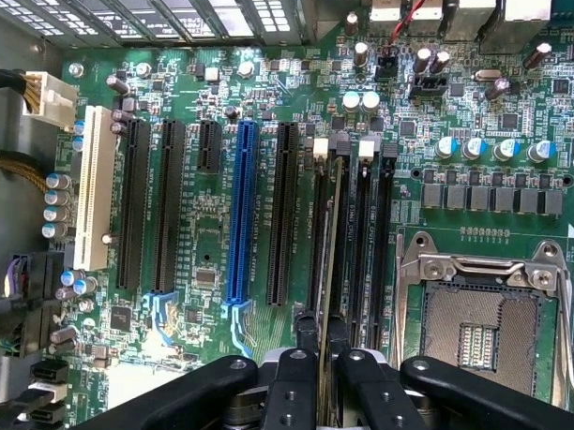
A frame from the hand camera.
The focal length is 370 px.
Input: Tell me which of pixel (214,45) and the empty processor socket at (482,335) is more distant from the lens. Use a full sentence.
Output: Comparing pixel (214,45) with the empty processor socket at (482,335), the object at greater depth is pixel (214,45).
